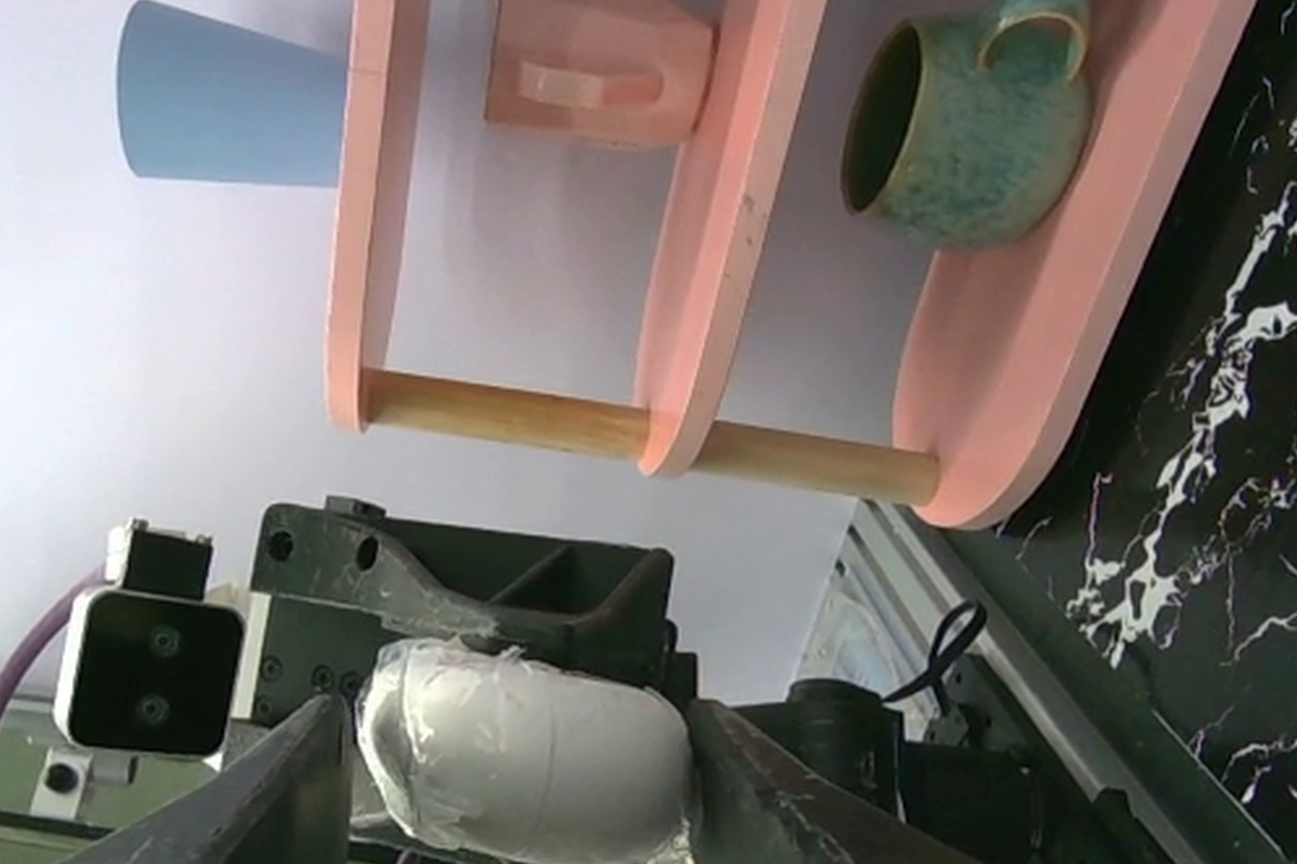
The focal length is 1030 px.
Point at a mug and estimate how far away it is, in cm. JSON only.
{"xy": [969, 123], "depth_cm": 45.2}
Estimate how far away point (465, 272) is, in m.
0.658
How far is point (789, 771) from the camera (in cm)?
10.8
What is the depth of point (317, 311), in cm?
66.7
